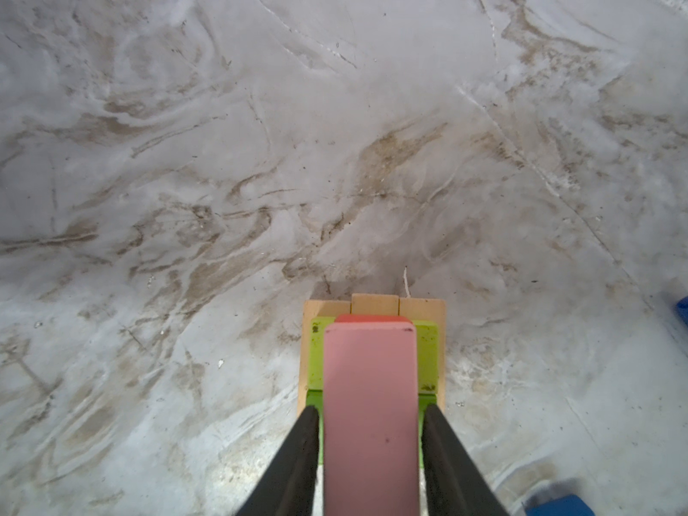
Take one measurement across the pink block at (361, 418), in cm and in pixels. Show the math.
True size: about 2.8 cm
Edge pixels: (324, 419), (417, 418)
Apparent size = sqrt((417 - 324)^2 + (419 - 418)^2) = 93 px
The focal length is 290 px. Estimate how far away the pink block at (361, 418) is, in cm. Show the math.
Depth = focal length * true size / apparent size = 290 * 2.8 / 93 = 8.7 cm
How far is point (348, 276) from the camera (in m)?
0.17
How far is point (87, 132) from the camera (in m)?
0.17
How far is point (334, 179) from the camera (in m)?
0.17
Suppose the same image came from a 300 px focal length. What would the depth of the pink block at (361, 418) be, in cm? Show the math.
Depth = focal length * true size / apparent size = 300 * 2.8 / 93 = 9.0 cm
